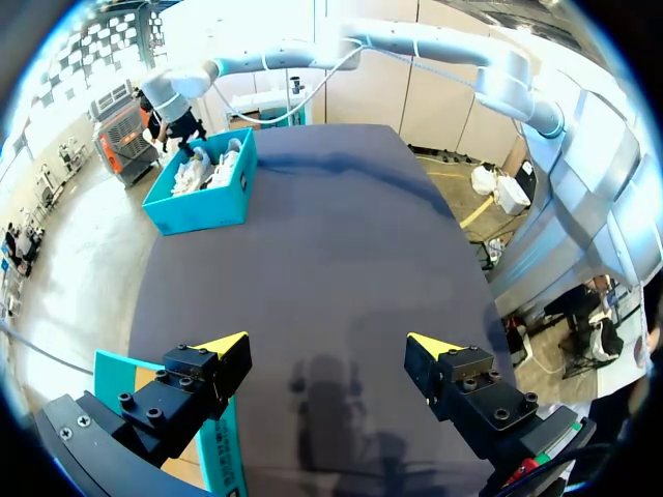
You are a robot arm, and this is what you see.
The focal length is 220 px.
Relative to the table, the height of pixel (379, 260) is 0cm.
